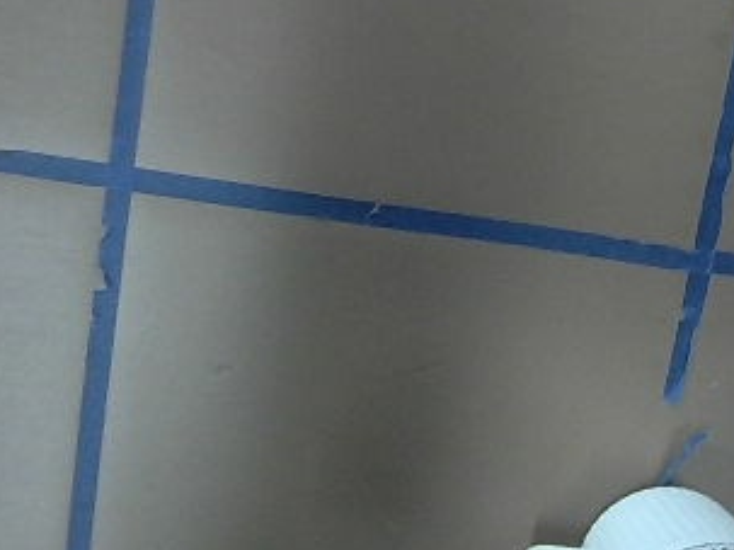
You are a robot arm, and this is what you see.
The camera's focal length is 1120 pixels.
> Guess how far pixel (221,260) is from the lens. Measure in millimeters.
Roughly 458 mm from the viewpoint.
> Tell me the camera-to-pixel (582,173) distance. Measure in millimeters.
It's about 459 mm away.
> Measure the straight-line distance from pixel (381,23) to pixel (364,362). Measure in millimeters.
139 mm or so.
